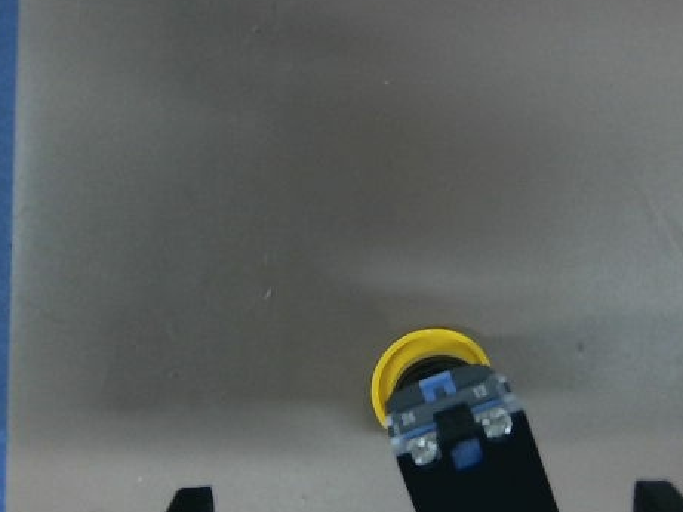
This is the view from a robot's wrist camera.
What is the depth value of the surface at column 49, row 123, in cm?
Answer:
20.7 centimetres
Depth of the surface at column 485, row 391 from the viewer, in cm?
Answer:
15.5 centimetres
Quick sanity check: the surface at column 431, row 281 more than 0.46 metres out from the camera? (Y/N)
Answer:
N
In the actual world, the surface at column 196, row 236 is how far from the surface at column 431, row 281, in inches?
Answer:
2.9 inches
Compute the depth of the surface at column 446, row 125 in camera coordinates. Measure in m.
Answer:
0.210 metres
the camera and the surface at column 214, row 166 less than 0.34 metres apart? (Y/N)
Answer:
Y
